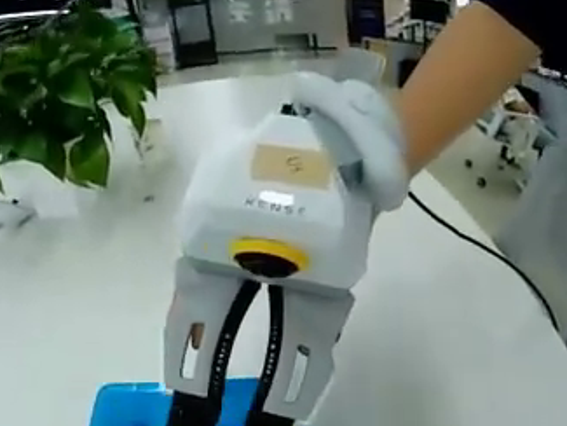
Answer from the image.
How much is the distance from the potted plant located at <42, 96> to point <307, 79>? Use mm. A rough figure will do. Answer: 382 mm
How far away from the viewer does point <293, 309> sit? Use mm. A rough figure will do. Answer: 164 mm
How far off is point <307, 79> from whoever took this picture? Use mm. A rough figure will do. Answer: 140 mm
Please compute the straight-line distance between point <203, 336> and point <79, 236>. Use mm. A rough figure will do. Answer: 412 mm
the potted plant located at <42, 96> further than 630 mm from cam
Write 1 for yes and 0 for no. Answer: 0
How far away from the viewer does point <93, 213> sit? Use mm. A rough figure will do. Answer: 540 mm
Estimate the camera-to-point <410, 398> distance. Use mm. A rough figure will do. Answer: 256 mm
